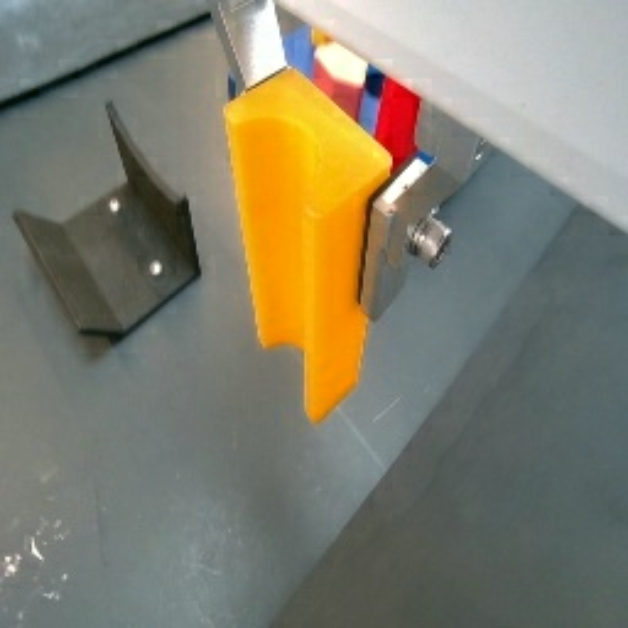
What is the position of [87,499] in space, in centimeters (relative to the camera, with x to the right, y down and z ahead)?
(-15.6, 9.8, 26.8)

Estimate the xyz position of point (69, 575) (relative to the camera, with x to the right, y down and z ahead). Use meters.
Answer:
(-0.155, 0.129, 0.249)

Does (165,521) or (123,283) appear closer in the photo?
(165,521)

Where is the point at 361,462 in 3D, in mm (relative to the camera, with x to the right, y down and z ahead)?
(42, 86, 295)

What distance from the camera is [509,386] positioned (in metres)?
0.28

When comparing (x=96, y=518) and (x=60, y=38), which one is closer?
(x=96, y=518)

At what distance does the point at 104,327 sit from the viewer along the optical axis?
0.30 m

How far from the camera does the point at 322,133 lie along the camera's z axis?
11.7 centimetres

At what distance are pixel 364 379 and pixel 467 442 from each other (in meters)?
0.09

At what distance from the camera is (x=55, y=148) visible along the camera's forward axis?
411 millimetres

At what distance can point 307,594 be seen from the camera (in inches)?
9.46

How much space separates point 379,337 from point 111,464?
228mm

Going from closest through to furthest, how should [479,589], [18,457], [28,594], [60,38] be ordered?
[479,589], [28,594], [18,457], [60,38]

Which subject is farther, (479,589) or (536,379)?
(536,379)

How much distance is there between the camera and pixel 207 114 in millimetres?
455

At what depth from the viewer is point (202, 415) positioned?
0.986ft

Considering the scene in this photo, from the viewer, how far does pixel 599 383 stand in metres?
0.24

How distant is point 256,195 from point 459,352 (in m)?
0.27

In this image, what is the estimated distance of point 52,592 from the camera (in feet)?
0.80

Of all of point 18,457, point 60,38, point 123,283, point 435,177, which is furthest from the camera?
point 60,38

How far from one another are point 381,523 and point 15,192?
16.31 inches

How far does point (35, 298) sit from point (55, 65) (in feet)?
0.81

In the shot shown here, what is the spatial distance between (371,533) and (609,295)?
0.760 feet
